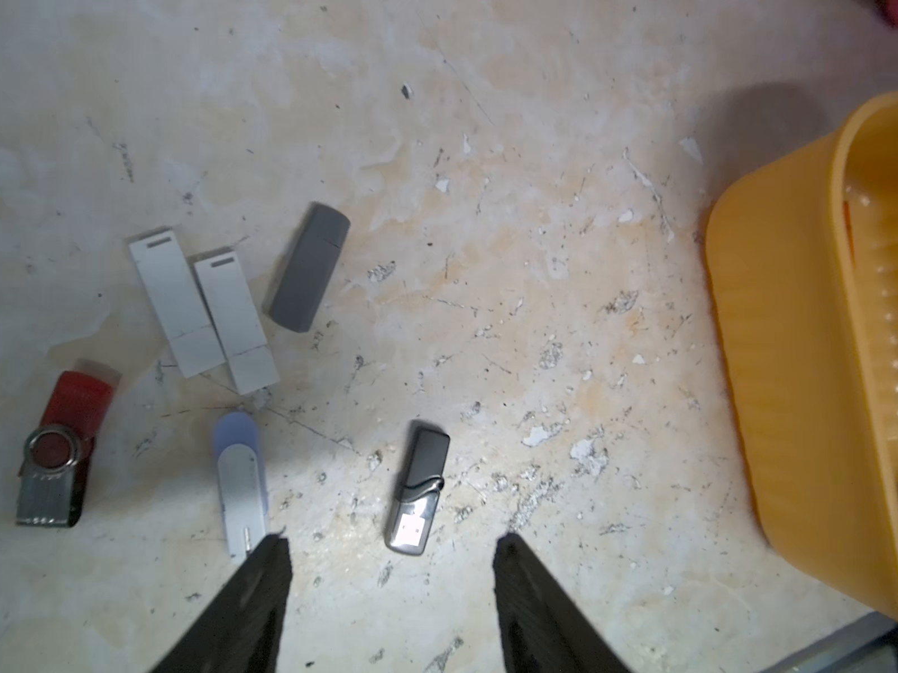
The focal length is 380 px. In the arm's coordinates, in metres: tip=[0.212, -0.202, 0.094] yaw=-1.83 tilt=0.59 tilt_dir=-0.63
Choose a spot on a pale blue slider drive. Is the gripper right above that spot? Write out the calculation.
Pale blue slider drive: at (239, 478)
Where the gripper would land: (358, 468)
Offset right in the image ≈ -0.050 m
Offset up in the image ≈ 0.001 m
Image right, in the arm's axes = (cos(yaw), sin(yaw)) = (cos(-1.83), sin(-1.83)) = (-0.256, -0.967)
Image up, in the arm's axes = (-sin(yaw), cos(yaw)) = (0.967, -0.256)
Move = offset right * image right + offset up * image up = -0.050 * (-0.256, -0.967) + 0.001 * (0.967, -0.256) = (0.014, 0.048) m
New position = tip + move = (0.212, -0.202) + (0.014, 0.048) = (0.226, -0.154) m
Distance to move = sqrt(0.014^2 + 0.048^2) = 0.050 m
Lined up (within 0.02 m)? 0.050 >= 0.02, so no
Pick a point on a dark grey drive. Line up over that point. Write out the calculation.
Dark grey drive: at (416, 486)
Where the gripper would land: (358, 468)
Offset right in the image ≈ 0.026 m
Offset up in the image ≈ -0.007 m
Image right, in the arm's axes = (cos(yaw), sin(yaw)) = (cos(-1.83), sin(-1.83)) = (-0.256, -0.967)
Image up, in the arm's axes = (-sin(yaw), cos(yaw)) = (0.967, -0.256)
Move = offset right * image right + offset up * image up = 0.026 * (-0.256, -0.967) + (-0.007) * (0.967, -0.256) = (-0.013, -0.023) m
New position = tip + move = (0.212, -0.202) + (-0.013, -0.023) = (0.199, -0.225) m
Distance to move = sqrt((-0.013)^2 + (-0.023)^2) = 0.026 m
Already lined up (within 0.02 m)? 0.026 >= 0.02, so no
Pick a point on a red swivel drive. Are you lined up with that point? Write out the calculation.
Red swivel drive: at (60, 444)
Where the gripper would land: (358, 468)
Offset right in the image ≈ -0.113 m
Offset up in the image ≈ 0.018 m
Image right, in the arm's axes = (cos(yaw), sin(yaw)) = (cos(-1.83), sin(-1.83)) = (-0.256, -0.967)
Image up, in the arm's axes = (-sin(yaw), cos(yaw)) = (0.967, -0.256)
Move = offset right * image right + offset up * image up = -0.113 * (-0.256, -0.967) + 0.018 * (0.967, -0.256) = (0.046, 0.105) m
New position = tip + move = (0.212, -0.202) + (0.046, 0.105) = (0.258, -0.097) m
Distance to move = sqrt(0.046^2 + 0.105^2) = 0.115 m
Lined up (within 0.02 m)? 0.115 >= 0.02, so no
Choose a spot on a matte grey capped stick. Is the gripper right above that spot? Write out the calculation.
Matte grey capped stick: at (310, 267)
Where the gripper would land: (358, 468)
Offset right in the image ≈ -0.023 m
Offset up in the image ≈ 0.085 m
Image right, in the arm's axes = (cos(yaw), sin(yaw)) = (cos(-1.83), sin(-1.83)) = (-0.256, -0.967)
Image up, in the arm's axes = (-sin(yaw), cos(yaw)) = (0.967, -0.256)
Move = offset right * image right + offset up * image up = -0.023 * (-0.256, -0.967) + 0.085 * (0.967, -0.256) = (0.088, 0.000) m
New position = tip + move = (0.212, -0.202) + (0.088, 0.000) = (0.300, -0.202) m
Distance to move = sqrt(0.088^2 + 0.000^2) = 0.088 m
Lined up (within 0.02 m)? 0.088 >= 0.02, so no
